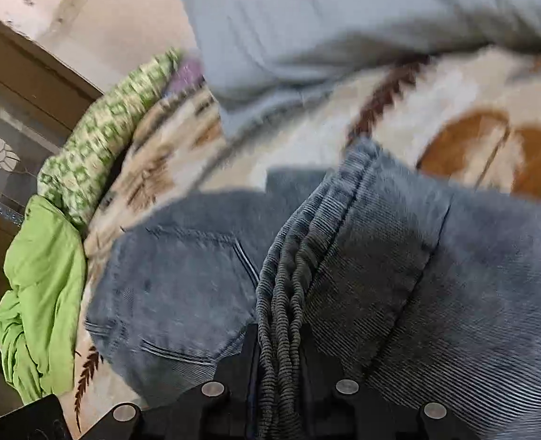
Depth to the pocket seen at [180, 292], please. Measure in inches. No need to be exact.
10

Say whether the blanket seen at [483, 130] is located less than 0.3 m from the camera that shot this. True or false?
True.

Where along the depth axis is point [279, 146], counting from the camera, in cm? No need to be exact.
34

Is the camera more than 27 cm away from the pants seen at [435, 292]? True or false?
False.

